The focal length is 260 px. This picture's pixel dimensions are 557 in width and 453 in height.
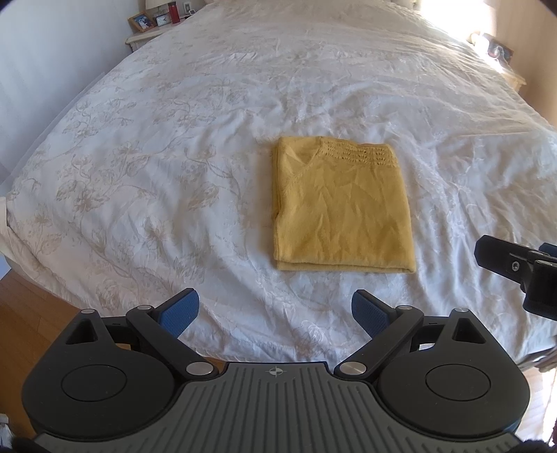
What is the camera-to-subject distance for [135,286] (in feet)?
1.107

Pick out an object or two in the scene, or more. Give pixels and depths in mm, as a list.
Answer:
- white floral bedspread (157, 167): 436 mm

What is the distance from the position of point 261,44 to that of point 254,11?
61.1cm

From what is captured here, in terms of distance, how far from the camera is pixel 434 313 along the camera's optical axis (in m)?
0.297

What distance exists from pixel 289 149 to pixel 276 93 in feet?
0.756

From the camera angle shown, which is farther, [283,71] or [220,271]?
[283,71]

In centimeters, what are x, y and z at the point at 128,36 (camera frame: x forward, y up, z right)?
(127.3, 145.7, -109.5)

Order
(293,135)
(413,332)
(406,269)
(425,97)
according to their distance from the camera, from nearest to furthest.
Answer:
(413,332) < (406,269) < (293,135) < (425,97)

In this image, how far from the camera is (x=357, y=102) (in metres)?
0.519

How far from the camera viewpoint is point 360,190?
0.366 metres

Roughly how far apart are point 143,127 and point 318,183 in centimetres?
42.5

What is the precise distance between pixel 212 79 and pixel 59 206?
49.1 cm

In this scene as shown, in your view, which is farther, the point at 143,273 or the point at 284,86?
the point at 284,86

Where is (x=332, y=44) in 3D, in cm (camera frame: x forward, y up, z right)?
(73.7, 67.9, 20.4)

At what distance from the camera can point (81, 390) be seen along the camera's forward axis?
4.2 centimetres

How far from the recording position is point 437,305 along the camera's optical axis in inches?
11.88

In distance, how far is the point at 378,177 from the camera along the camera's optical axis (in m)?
0.371

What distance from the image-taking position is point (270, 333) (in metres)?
0.304
